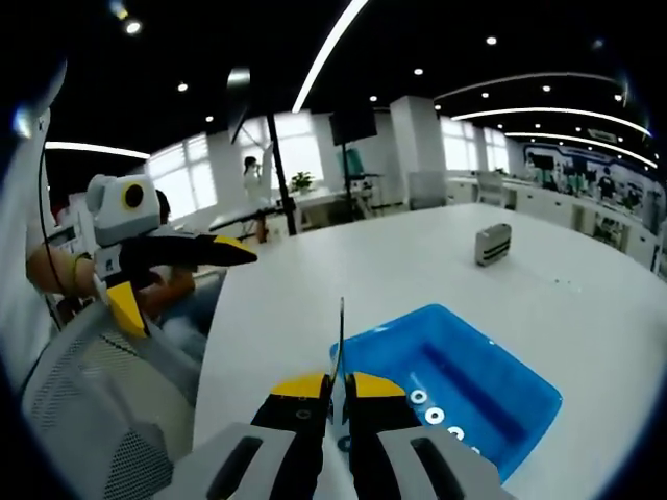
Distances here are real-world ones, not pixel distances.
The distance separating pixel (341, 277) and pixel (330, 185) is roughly 415.7 centimeters.
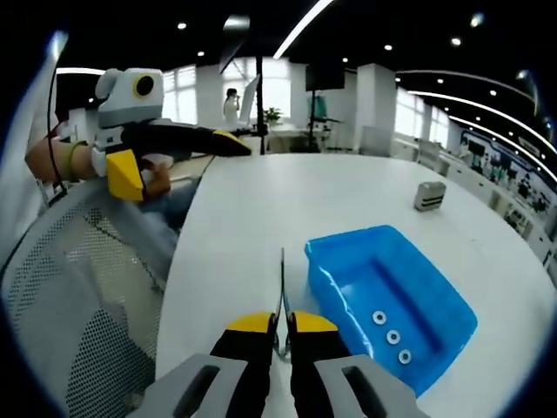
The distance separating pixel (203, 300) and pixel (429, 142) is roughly 303.2 centimeters.
